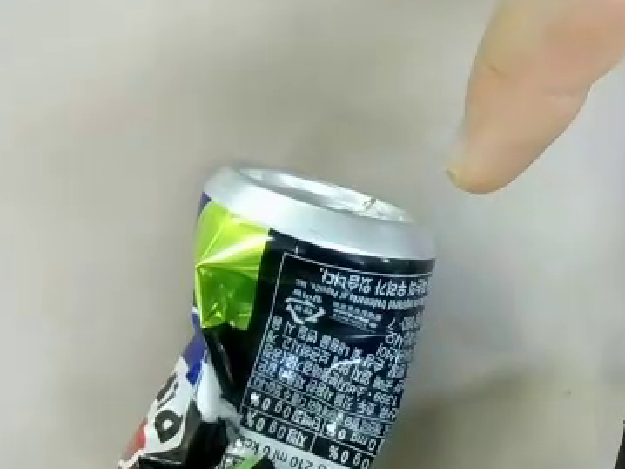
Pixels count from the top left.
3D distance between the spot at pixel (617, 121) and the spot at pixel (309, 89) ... 8.2 centimeters
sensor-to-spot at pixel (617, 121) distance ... 15.4 centimeters
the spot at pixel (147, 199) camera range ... 16.7 centimeters
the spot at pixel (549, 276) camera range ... 16.0 centimeters
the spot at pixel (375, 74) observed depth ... 15.8 centimeters
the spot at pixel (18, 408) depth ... 17.8 centimeters
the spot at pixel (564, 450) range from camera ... 16.6 centimeters
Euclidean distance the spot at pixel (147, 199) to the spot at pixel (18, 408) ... 7.9 centimeters
